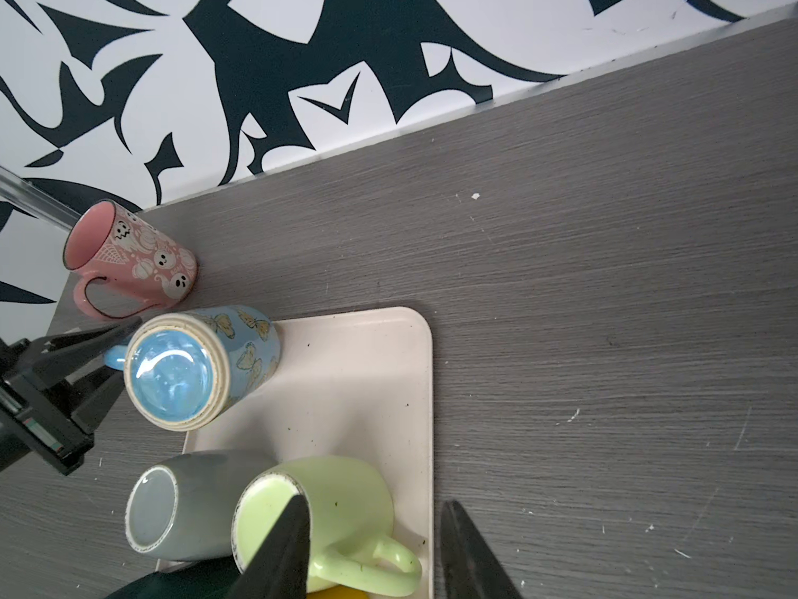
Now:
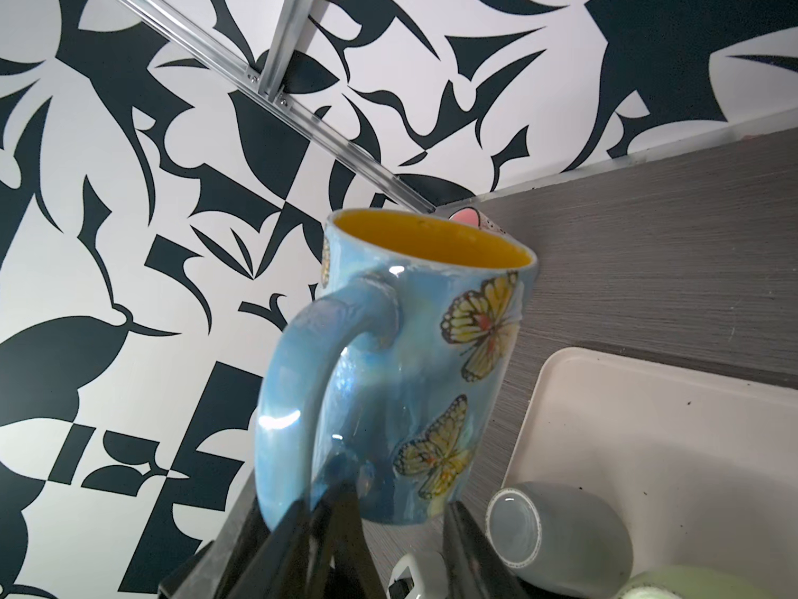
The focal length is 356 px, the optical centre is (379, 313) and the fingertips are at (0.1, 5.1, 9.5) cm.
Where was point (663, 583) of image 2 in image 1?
[275, 470]
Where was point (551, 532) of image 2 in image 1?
[190, 487]
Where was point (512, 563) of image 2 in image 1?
[150, 546]
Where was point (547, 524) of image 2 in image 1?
[185, 483]
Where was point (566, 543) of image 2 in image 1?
[210, 495]
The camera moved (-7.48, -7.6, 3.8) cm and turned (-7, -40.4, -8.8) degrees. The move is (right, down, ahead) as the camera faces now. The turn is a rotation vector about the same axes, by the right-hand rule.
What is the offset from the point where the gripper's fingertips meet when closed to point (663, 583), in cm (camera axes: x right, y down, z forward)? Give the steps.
In image 1: (275, 470)
Lens distortion: small
Without the rotation = (275, 470) rotated by (7, 40.4, 8.8) degrees = (516, 426)
Parallax in y = 426 - 583 = -157 px
Pixels from centre = 426 - 313 = 113 px
Depth = (focal length * move down - pixels from centre * move ahead) / parallax = (356 * (-7.6) - 113 * 3.8) / (-157) = (-2705.6 - 429.4) / (-157) = -3135 / (-157) = 20.0 cm
Right of the camera: about 16.1 cm
Down from the camera: about 14.2 cm
Offset = (right, down, depth) - fingertips = (16.1, 14.2, 20.0) - (0.1, 5.1, 9.5) = (16.0, 9.1, 10.5) cm
Would the fingertips close on that exact spot? no
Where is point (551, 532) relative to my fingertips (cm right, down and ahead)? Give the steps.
In image 1: (190, 487)
Lens distortion: small
Without the rotation = (190, 487) rotated by (7, 40.4, 8.8) degrees = (441, 411)
Parallax in y = 411 - 532 = -121 px
Pixels from centre = 411 - 313 = 98 px
Depth = (focal length * move down - pixels from centre * move ahead) / parallax = (356 * (-7.6) - 98 * 3.8) / (-121) = (-2705.6 - 372.4) / (-121) = -3078 / (-121) = 25.4 cm
Right of the camera: about 12.4 cm
Down from the camera: about 14.5 cm
Offset = (right, down, depth) - fingertips = (12.4, 14.5, 25.4) - (0.1, 5.1, 9.5) = (12.3, 9.4, 15.9) cm
Would the fingertips close on that exact spot? no
